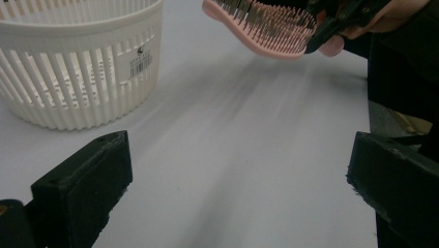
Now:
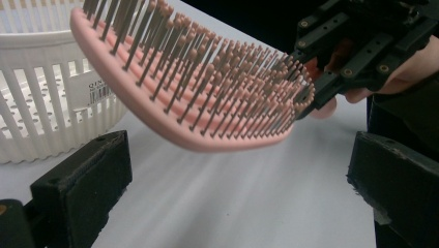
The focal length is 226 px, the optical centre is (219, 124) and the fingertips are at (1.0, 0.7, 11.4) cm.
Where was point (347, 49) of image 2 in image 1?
[347, 1]
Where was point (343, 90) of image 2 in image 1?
[340, 28]
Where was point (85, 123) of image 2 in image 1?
[126, 95]
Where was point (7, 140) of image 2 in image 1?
[64, 111]
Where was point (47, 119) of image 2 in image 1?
[101, 91]
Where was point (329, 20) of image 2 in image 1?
out of view
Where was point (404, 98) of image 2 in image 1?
[399, 33]
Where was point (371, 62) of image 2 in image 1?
[358, 7]
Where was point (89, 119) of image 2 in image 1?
[129, 91]
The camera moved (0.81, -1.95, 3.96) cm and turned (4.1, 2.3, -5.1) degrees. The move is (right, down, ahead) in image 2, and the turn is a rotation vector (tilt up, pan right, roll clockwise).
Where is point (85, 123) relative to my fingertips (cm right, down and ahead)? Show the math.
In image 1: (126, 95)
Lens distortion: small
Without the rotation = (126, 95) rotated by (-4.1, -2.3, 5.1) degrees = (118, 102)
Parallax in x = 118 - 85 = 33 px
Pixels from centre = 118 - 219 = -101 px
Depth = (focal length · move right - pixels from centre · move ahead) / parallax = (226 · 0.81 - (-101) · 3.96) / 33 = (183.06 - (-399.96)) / 33 = 583.02 / 33 = 17.7 cm
Right of the camera = (x - centre x) · depth / focal length = (85 - 219) · 17.7 / 226 = -10.5 cm
Down from the camera = (y - centre y) · depth / focal length = (123 - 124) · 17.7 / 226 = -0.1 cm
Offset = (right, down, depth) - fingertips = (-10.5, -0.1, 17.7) - (1.0, 0.7, 11.4) = (-11.5, -0.8, 6.3) cm
Between the fingers? no
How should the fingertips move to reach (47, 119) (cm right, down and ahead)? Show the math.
In image 1: (101, 91)
Lens distortion: small
Without the rotation = (101, 91) rotated by (-4.1, -2.3, 5.1) degrees = (93, 96)
Parallax in x = 93 - 47 = 46 px
Pixels from centre = 93 - 219 = -126 px
Depth = (focal length · move right - pixels from centre · move ahead) / parallax = (226 · 0.81 - (-126) · 3.96) / 46 = (183.06 - (-498.96)) / 46 = 682.02 / 46 = 14.8 cm
Right of the camera ≈ -11.5 cm
Down from the camera ≈ -0.3 cm
Offset = (right, down, depth) - fingertips = (-11.5, -0.3, 14.8) - (1.0, 0.7, 11.4) = (-12.5, -1.0, 3.4) cm
Between the fingers? no
